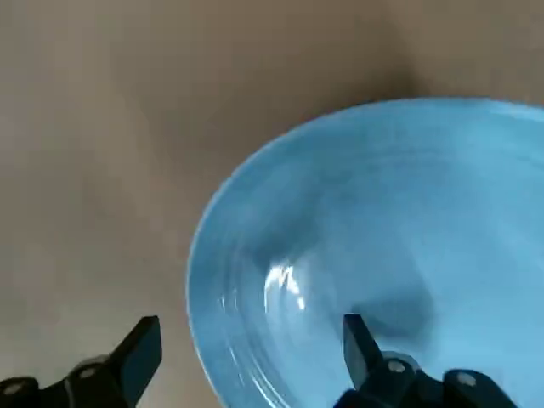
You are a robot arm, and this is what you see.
Input: Between the surface at 237,82 and the blue plate located at 382,255, how far is it (centimeters)? Round it.
Output: 9
Input: Between the surface at 519,342 and the surface at 259,89, how far is it (centimeters)? Round it.
Output: 14
Input: Between the surface at 354,42 and the surface at 314,240, how far is it (centimeters)? Round it.
Output: 8
Input: Between the surface at 473,229 and the surface at 104,35, how far is it (centimeters)? Round it.
Output: 19
Input: how far away is the surface at 519,342 from the camera in this shot
I need it in centimeters. Round it.
Output: 12
